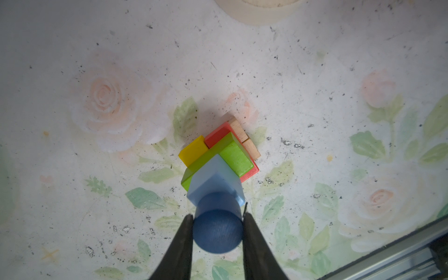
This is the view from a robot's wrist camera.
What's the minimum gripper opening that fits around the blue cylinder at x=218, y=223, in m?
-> 0.027 metres
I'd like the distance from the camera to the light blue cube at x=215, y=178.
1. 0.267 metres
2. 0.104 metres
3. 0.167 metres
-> 2.
